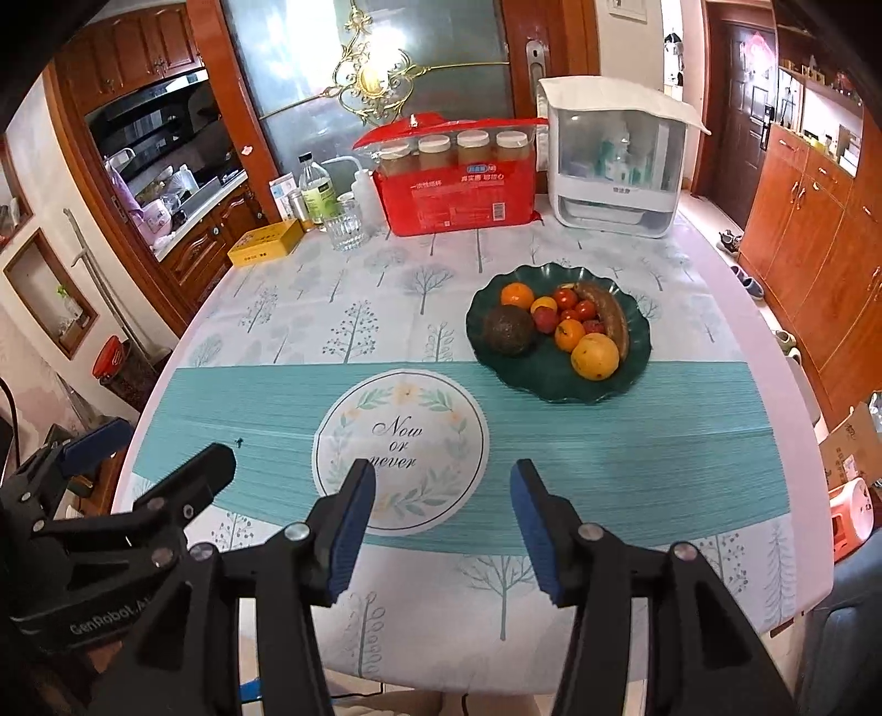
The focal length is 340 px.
To reach the horizontal middle of the picture, the brown banana must slide left.
From the dark green scalloped plate near 556,380, the spot where the avocado near 510,329 is lies, in the camera's frame, 5.6 cm to the left, 5.8 cm up and 0.5 cm back.
